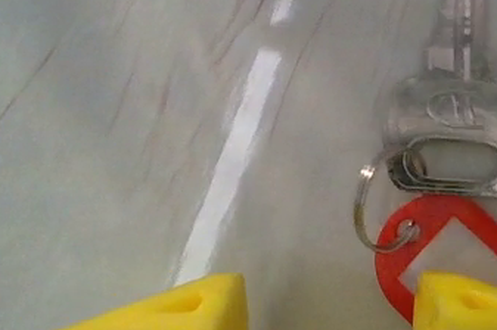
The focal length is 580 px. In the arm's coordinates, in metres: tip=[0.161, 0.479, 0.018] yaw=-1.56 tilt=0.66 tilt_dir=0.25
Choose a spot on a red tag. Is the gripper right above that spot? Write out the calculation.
Red tag: pixel (484, 258)
Where the gripper would land: (338, 297)
Gap right in the image ~ 0.024 m
Gap up in the image ~ 0.007 m
Image right, in the arm's axes = (cos(yaw), sin(yaw)) = (cos(-1.56), sin(-1.56)) = (0.011, -1.000)
Image up, in the arm's axes = (-sin(yaw), cos(yaw)) = (1.000, 0.011)
Move = gap right * image right + gap up * image up = 0.024 * (0.011, -1.000) + 0.007 * (1.000, 0.011) = (0.007, -0.024) m
Target = tip + move = (0.161, 0.479) + (0.007, -0.024) = (0.168, 0.455) m
Length of the move = sqrt(0.007**2 + (-0.024)**2) = 0.025 m
Lined up (within 0.02 m)? 0.025 >= 0.02, so no
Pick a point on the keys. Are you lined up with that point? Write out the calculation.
Keys: pixel (462, 117)
Where the gripper would land: (338, 297)
Gap right in the image ~ 0.022 m
Gap up in the image ~ 0.030 m
Image right, in the arm's axes = (cos(yaw), sin(yaw)) = (cos(-1.56), sin(-1.56)) = (0.011, -1.000)
Image up, in the arm's axes = (-sin(yaw), cos(yaw)) = (1.000, 0.011)
Move = gap right * image right + gap up * image up = 0.022 * (0.011, -1.000) + 0.030 * (1.000, 0.011) = (0.030, -0.022) m
Target = tip + move = (0.161, 0.479) + (0.030, -0.022) = (0.191, 0.457) m
Length of the move = sqrt(0.030**2 + (-0.022)**2) = 0.037 m
Lined up (within 0.02 m)? 0.037 >= 0.02, so no
